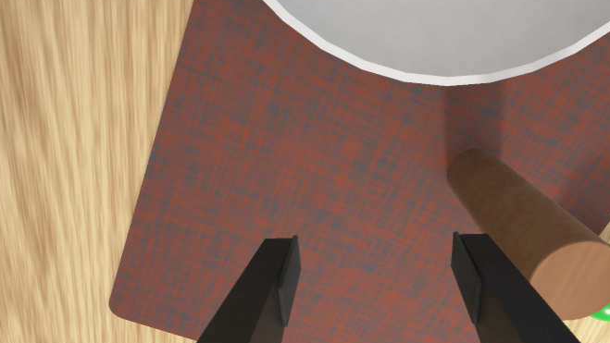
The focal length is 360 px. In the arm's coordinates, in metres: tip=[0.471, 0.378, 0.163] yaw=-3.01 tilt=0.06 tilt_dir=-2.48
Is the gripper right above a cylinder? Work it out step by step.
Cylinder: pixel (538, 236)
Going straight down, the gripper lands at: (359, 144)
Offset right in the image ~ 0.051 m
Offset up in the image ~ -0.008 m
Image right, in the arm's axes = (cos(yaw), sin(yaw)) = (cos(-3.01), sin(-3.01)) = (-0.991, -0.131)
Image up, in the arm's axes = (-sin(yaw), cos(yaw)) = (0.131, -0.991)
Move = offset right * image right + offset up * image up = 0.051 * (-0.991, -0.131) + (-0.008) * (0.131, -0.991) = (-0.052, 0.001) m
Target = tip + move = (0.471, 0.378) + (-0.052, 0.001) = (0.419, 0.379) m
Length of the move = sqrt((-0.052)**2 + 0.001**2) = 0.052 m
Lined up (within 0.02 m)? 0.052 >= 0.02, so no
